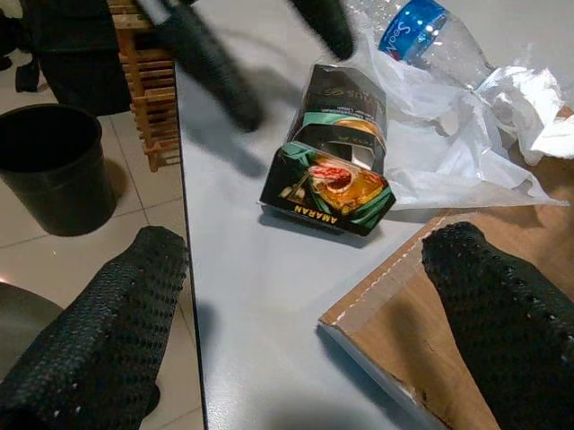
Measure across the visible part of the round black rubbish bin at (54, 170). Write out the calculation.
Physical size ≈ 31.4 cm
Edges: (41, 105), (67, 235)
Size in the image = √((67 − 41)² + (235 − 105)²) = 133 px
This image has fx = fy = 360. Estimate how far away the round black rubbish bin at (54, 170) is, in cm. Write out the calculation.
Depth = focal length × physical size / size in the image = 360 × 31.4 / 133 = 85.0 cm
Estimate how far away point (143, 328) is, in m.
0.070
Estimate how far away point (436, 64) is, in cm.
22.7
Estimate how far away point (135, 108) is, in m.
0.902
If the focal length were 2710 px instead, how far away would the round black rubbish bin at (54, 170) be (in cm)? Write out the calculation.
Depth = focal length × physical size / size in the image = 2710 × 31.4 / 133 = 639.8 cm
